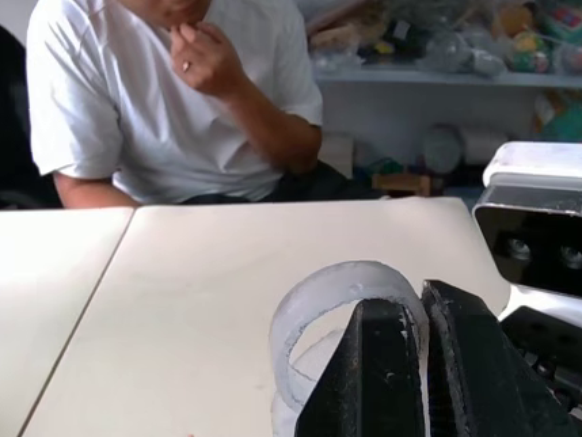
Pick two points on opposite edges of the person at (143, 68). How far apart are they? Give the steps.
Physical span ≈ 42.5 cm
Edge pixels: (27, 73), (311, 62)
Span in pixels = √((311 - 27)² + (73 - 62)²) = 284 px
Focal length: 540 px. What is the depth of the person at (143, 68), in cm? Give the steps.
Distance from the camera = focal length × physical span / span in pixels = 540 × 42.5 / 284 = 80.8 cm
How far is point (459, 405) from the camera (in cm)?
6.6
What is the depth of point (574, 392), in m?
0.14
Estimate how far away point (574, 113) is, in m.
1.47
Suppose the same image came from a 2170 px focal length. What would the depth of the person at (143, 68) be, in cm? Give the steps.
Distance from the camera = focal length × physical span / span in pixels = 2170 × 42.5 / 284 = 324.7 cm
